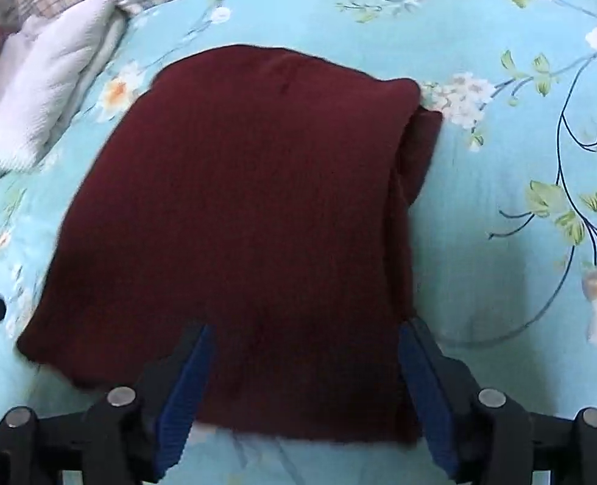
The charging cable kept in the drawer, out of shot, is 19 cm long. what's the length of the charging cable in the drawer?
The charging cable is 19 cm long.
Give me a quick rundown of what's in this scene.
A dark red piece of fabric, loosely folded, lies on a light blue sheet printed with flowers and branches. A white textile sits in the top left corner. Two black and blue gripper fingers reach in from the bottom edge.
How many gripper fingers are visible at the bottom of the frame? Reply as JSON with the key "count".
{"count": 2}
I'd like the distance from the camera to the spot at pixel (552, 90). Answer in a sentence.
The spot at pixel (552, 90) sits about 0.221 meters away.
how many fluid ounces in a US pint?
16 US fluid ounces
